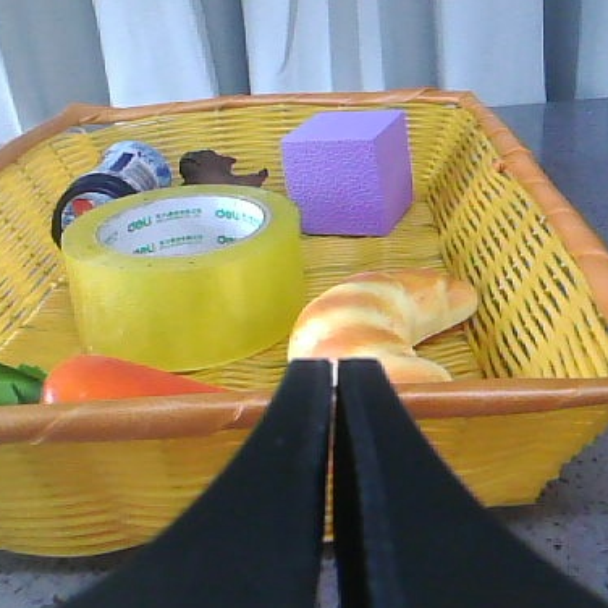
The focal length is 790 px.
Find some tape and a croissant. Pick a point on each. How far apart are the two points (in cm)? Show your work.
Tape: at (185, 274), depth ~ 33.2 cm
Croissant: at (372, 314), depth ~ 30.4 cm
Offset across the image ~ 7.8 cm
Depth offset = 33.2 - 30.4 = 2.8 cm
Total distance = sqrt(offset across the image**2 + depth offset**2) = sqrt(7.8**2 + 2.8**2) = 8.3 cm
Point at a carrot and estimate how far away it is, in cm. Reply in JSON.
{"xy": [84, 377], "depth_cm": 26.4}
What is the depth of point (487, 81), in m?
0.76
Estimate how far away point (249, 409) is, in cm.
19.4
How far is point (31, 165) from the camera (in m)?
0.47
